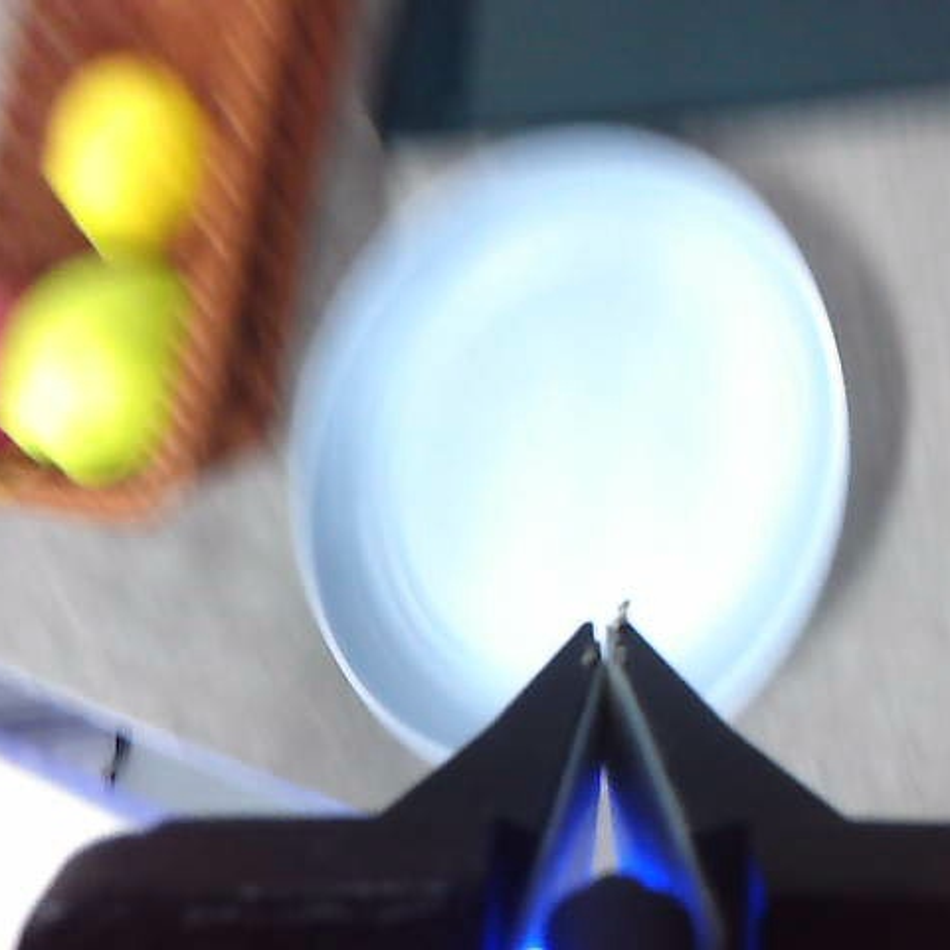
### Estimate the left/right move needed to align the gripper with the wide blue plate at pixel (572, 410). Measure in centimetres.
left: 1.1 centimetres

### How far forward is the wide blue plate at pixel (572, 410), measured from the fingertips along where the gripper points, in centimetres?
approx. 18.1 centimetres

